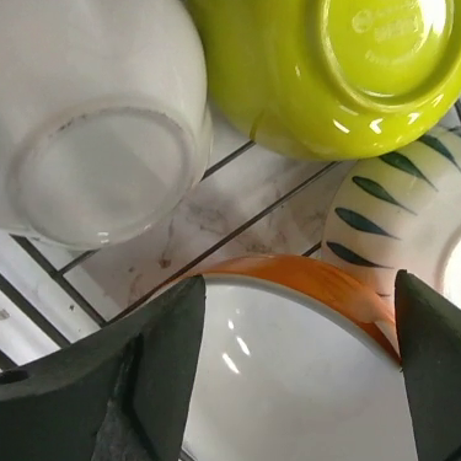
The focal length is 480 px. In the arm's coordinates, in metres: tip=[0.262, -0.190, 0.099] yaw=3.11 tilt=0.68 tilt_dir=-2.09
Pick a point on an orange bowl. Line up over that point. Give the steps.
Orange bowl: at (296, 406)
Going straight down, the gripper lands at: (289, 272)
Gap right in the picture ≈ 0.007 m
Gap up in the picture ≈ -0.064 m
Picture right, in the arm's axes = (cos(yaw), sin(yaw)) = (cos(3.11), sin(3.11)) = (-1.000, 0.032)
Picture up, in the arm's axes = (-sin(yaw), cos(yaw)) = (-0.032, -1.000)
Move = gap right × picture right + gap up × picture up = 0.007 × (-1.000, 0.032) + (-0.064) × (-0.032, -1.000) = (-0.005, 0.064) m
Goal = tip + move = (0.262, -0.190) + (-0.005, 0.064) = (0.257, -0.126) m
Length of the move = √((-0.005)² + 0.064²) = 0.064 m
Lined up already (within 0.02 m)? 0.064 ≥ 0.02, so no
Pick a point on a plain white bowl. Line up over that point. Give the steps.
Plain white bowl: at (52, 110)
Going straight down, the gripper lands at: (289, 272)
Gap right in the picture ≈ -0.063 m
Gap up in the picture ≈ 0.053 m
Picture right, in the arm's axes = (cos(yaw), sin(yaw)) = (cos(3.11), sin(3.11)) = (-1.000, 0.032)
Picture up, in the arm's axes = (-sin(yaw), cos(yaw)) = (-0.032, -1.000)
Move = gap right × picture right + gap up × picture up = -0.063 × (-1.000, 0.032) + 0.053 × (-0.032, -1.000) = (0.061, -0.055) m
Goal = tip + move = (0.262, -0.190) + (0.061, -0.055) = (0.323, -0.245) m
Length of the move = √(0.061² + (-0.055)²) = 0.082 m
Lined up already (within 0.02 m)? 0.082 ≥ 0.02, so no
